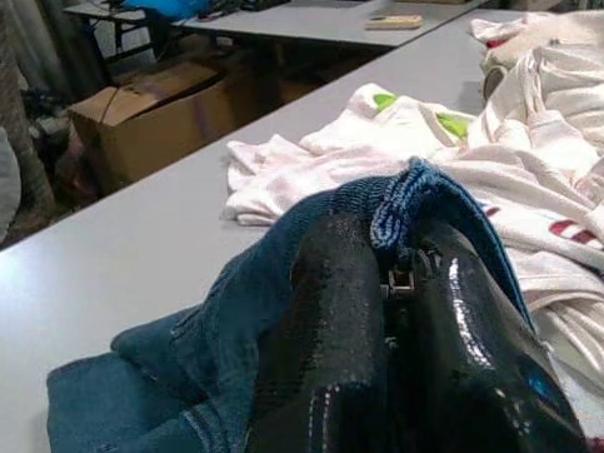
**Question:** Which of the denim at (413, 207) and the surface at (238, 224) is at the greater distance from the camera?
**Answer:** It's the surface at (238, 224).

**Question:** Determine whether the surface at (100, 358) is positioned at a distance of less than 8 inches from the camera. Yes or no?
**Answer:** no

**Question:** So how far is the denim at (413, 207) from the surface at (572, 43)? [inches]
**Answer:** My estimate is 25.9 inches.

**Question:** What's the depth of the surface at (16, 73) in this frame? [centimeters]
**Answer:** 119.9 centimeters.

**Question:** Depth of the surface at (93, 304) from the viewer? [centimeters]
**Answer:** Approximately 49.4 centimeters.

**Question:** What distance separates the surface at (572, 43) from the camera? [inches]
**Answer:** About 24.1 inches.

